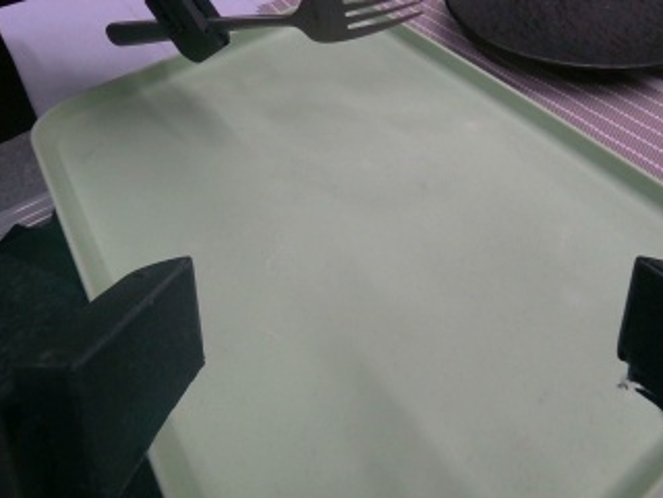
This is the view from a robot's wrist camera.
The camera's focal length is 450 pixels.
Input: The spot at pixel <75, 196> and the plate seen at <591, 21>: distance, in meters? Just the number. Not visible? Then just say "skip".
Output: 0.378
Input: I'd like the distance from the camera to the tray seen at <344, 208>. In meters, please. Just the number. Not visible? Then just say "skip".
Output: 0.251
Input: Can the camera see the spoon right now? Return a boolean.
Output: False
